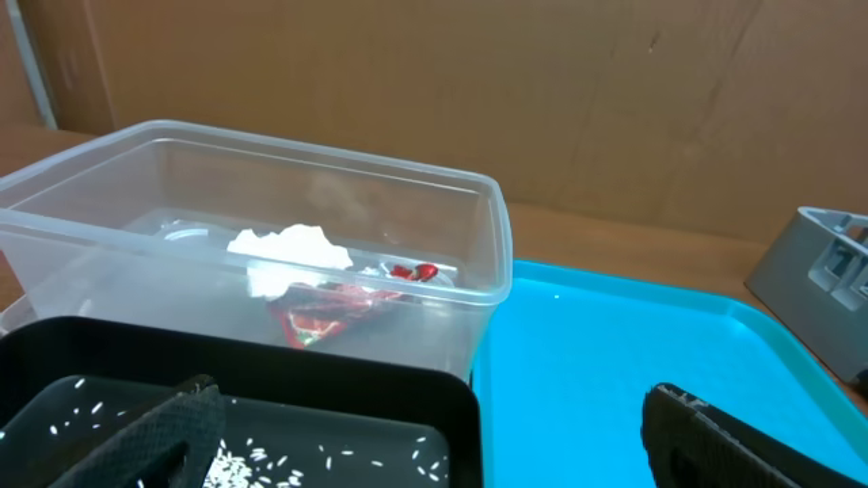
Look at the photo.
left or right for the teal tray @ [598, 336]
right
how far in front of the tool tip is the teal tray, along the approach
No need to be exact. Say it as you would aloud.
twenty-four centimetres
